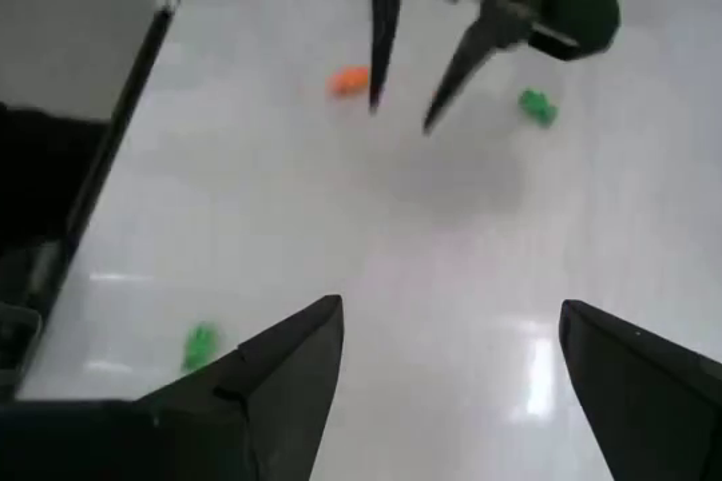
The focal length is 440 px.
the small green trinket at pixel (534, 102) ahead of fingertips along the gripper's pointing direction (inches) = 10.6
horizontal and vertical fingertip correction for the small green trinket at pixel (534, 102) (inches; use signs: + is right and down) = (+3.4, -1.5)
